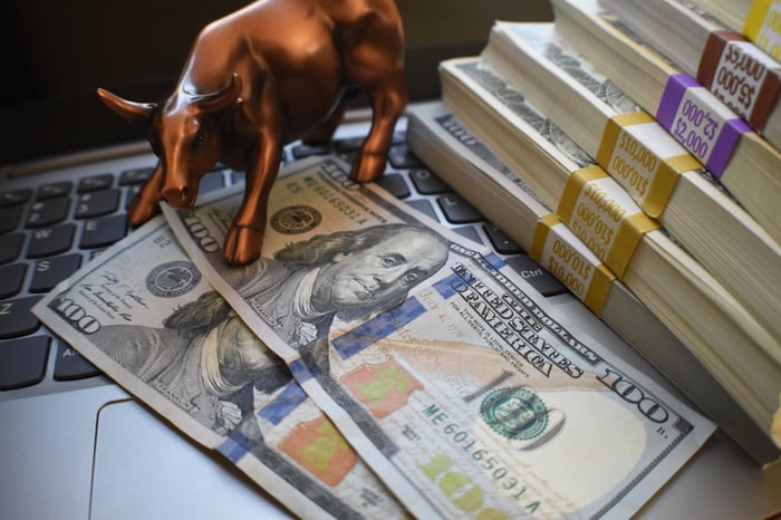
the keyboard key at (536, 276) camera distance: 26.8 cm
the bull front leg at (253, 202) long side: 4.1 cm
closer to camera (the currency band at (604, 217) vs the bull hind leg at (382, 124)): the currency band
distance from camera to the bull front leg at (253, 202): 26.8 cm
longest side of the bull hind leg at (382, 124): 3.7 cm
